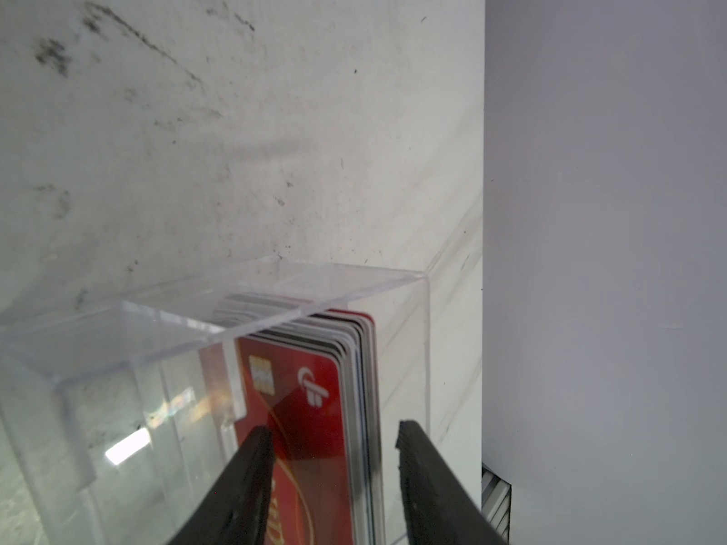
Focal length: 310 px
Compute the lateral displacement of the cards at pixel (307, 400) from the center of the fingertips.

Roughly 8 mm left for the cards at pixel (307, 400).

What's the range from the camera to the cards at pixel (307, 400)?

The camera is 93 mm from the cards at pixel (307, 400).

